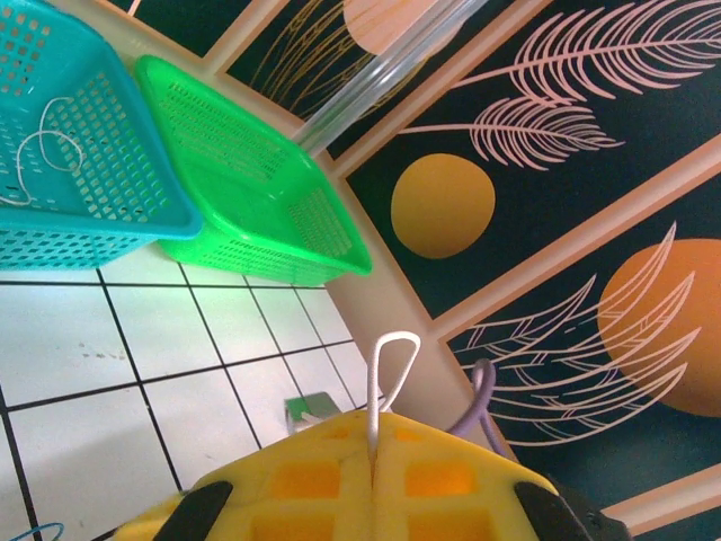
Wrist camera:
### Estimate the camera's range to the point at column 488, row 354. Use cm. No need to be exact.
70 centimeters

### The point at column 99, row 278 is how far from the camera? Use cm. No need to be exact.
41 centimeters

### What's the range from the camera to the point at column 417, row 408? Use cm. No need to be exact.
74 centimeters

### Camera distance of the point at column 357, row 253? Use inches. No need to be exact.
28 inches

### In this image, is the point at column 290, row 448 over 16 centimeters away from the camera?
nope

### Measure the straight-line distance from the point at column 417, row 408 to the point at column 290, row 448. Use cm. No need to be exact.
70 centimeters

